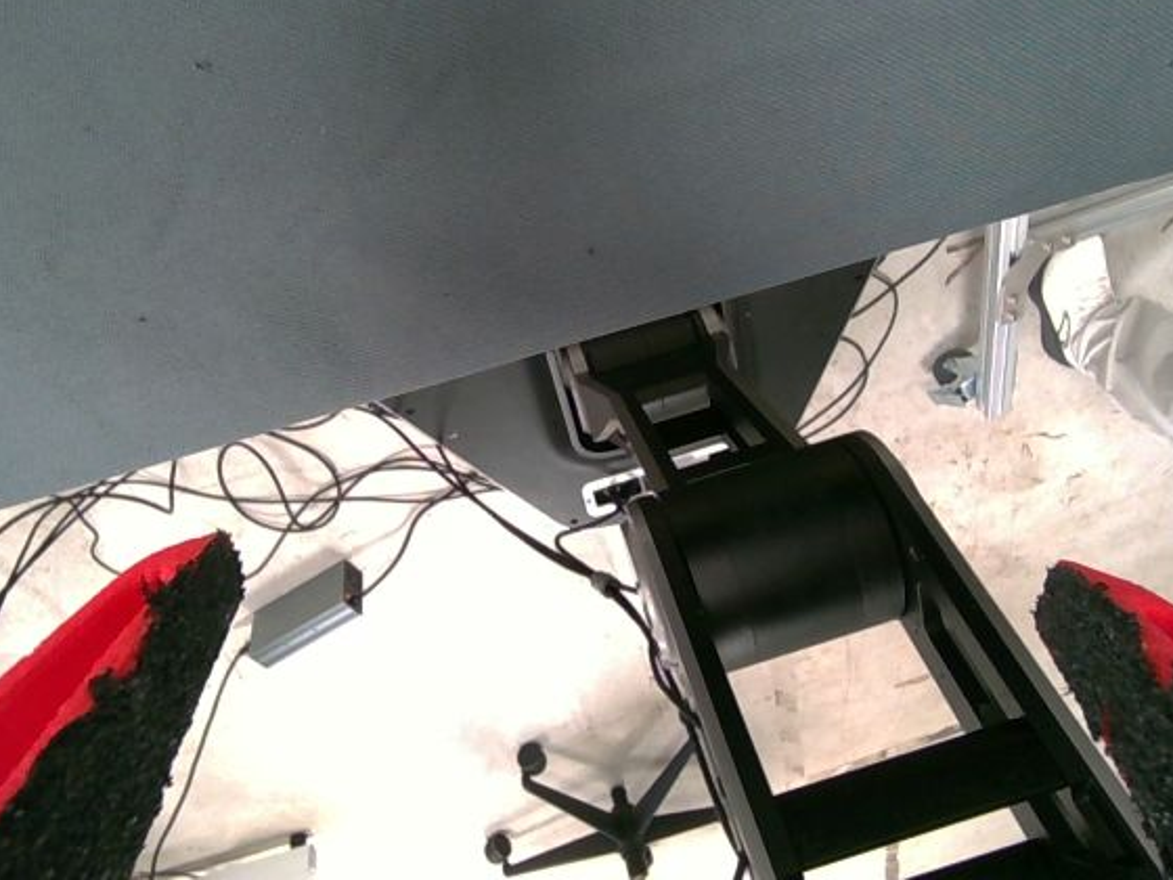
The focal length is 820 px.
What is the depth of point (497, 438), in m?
0.935
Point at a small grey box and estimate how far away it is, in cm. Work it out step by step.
Position in the image: (317, 606)
Edges: (249, 645), (362, 580)
Size in the image = sqrt((362 - 249)**2 + (645 - 580)**2) = 130 px
Real size ~ 22.9 cm
Distance = focal length * real size / size in the image = 820 * 22.9 / 130 = 144.4 cm
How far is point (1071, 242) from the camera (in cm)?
118.8
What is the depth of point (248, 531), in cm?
133.3
